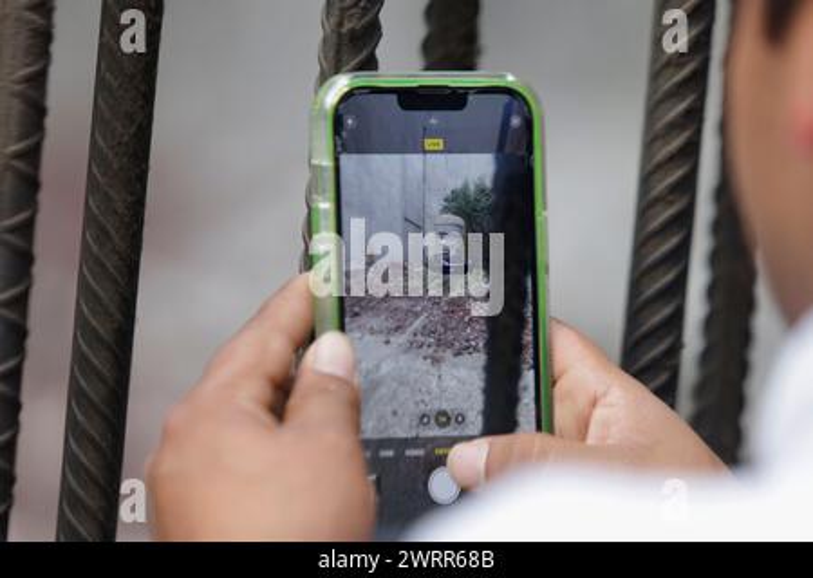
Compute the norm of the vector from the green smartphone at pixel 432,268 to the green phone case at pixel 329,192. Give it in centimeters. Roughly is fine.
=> 4 cm.
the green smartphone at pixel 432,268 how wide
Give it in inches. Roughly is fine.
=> 3 in.
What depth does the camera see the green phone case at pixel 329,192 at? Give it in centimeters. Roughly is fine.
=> 63 cm.
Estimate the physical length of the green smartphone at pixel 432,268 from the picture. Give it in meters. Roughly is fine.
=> 0.14 m.
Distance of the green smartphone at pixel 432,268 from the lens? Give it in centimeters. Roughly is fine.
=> 64 cm.
